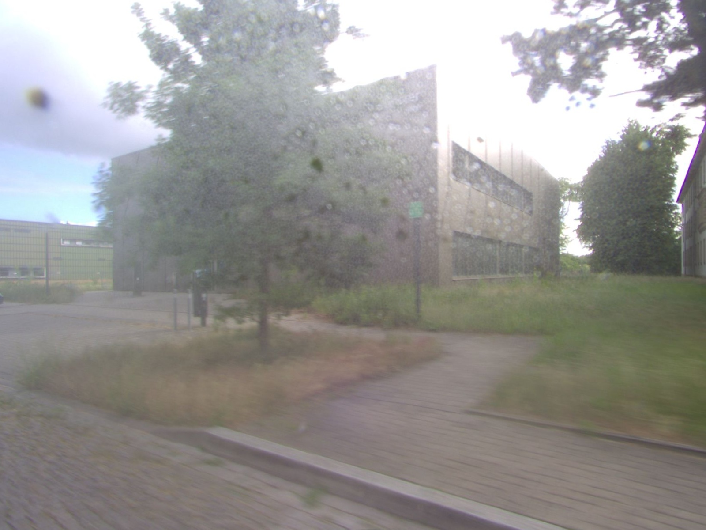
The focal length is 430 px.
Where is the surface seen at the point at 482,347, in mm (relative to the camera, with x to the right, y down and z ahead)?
(2486, 1524, 8205)

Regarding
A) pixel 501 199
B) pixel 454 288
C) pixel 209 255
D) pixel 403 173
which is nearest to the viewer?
pixel 209 255

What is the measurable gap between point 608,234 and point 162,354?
46.3 metres

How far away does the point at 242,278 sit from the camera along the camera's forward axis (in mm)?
7283

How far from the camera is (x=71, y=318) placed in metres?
15.5

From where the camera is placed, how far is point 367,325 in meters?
11.7

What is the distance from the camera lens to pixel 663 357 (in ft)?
16.7

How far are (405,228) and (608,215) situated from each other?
114 feet

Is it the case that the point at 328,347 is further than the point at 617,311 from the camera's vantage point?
No

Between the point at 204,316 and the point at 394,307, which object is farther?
the point at 204,316

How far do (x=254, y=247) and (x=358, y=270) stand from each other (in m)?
1.83

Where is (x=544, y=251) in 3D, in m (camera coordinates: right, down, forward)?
(17.00, -1.19, 37.91)

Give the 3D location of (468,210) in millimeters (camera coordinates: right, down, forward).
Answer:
(5884, -2678, 21828)

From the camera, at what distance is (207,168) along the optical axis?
608 centimetres

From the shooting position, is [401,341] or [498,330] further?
[498,330]

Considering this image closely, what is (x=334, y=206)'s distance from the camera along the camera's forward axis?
18.2ft

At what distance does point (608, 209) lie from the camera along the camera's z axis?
44.6 metres

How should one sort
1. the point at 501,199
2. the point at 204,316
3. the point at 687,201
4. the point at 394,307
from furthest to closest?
the point at 687,201 > the point at 501,199 > the point at 204,316 > the point at 394,307

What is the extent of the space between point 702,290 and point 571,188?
6553cm

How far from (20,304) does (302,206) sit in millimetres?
22857

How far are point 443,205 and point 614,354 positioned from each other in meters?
14.3

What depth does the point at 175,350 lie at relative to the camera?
8.14m

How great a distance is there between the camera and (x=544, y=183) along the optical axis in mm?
37289
